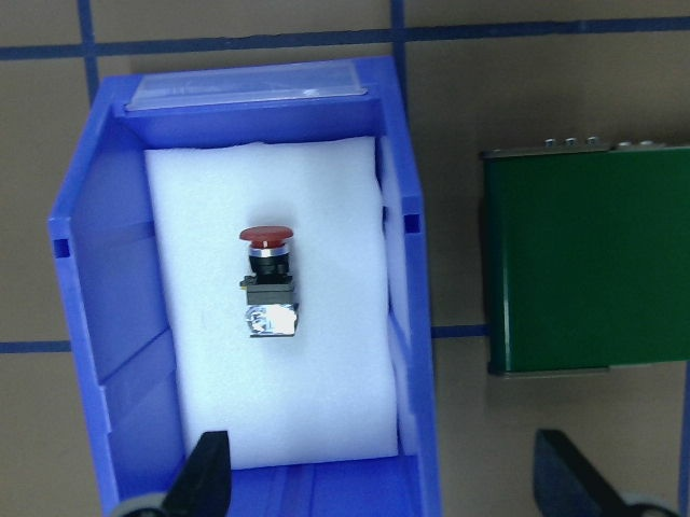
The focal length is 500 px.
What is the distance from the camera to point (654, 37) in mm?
384

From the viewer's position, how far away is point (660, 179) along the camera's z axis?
0.334 m

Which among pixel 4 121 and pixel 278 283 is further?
pixel 4 121

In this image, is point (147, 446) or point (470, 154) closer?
point (147, 446)

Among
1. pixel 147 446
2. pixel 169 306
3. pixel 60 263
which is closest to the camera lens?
pixel 60 263

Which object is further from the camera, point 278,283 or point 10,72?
point 10,72

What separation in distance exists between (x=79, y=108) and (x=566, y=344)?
15.97 inches

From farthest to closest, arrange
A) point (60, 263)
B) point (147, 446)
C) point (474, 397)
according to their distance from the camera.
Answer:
point (474, 397) > point (147, 446) > point (60, 263)

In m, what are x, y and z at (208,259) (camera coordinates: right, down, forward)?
(-0.105, -0.001, 0.379)

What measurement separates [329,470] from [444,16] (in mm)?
362

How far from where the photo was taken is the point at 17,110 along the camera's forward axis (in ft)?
1.275

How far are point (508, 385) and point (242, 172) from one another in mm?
282

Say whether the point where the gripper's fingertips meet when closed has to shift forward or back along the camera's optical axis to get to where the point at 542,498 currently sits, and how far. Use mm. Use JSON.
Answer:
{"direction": "back", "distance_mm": 21}

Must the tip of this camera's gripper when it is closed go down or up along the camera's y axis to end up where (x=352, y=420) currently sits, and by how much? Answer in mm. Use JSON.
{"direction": "down", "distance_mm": 69}

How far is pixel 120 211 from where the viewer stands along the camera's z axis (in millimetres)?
327

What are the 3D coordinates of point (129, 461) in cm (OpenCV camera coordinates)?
(-13.6, 12.5, 31.1)

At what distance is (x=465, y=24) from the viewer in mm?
381

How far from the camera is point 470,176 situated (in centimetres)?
39.8

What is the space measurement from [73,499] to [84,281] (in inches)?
10.83

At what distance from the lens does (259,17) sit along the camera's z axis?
379mm

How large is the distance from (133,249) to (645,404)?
0.437 metres

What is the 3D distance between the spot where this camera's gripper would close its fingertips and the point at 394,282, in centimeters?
18.2

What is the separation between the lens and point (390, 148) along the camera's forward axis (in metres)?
0.286

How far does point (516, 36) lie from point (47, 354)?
46.0cm

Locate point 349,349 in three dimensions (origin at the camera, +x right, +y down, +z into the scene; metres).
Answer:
(0.002, 0.069, 0.387)

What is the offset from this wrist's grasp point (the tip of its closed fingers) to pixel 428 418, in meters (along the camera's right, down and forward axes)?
(0.033, 0.033, 0.124)

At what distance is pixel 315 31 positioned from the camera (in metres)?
0.381
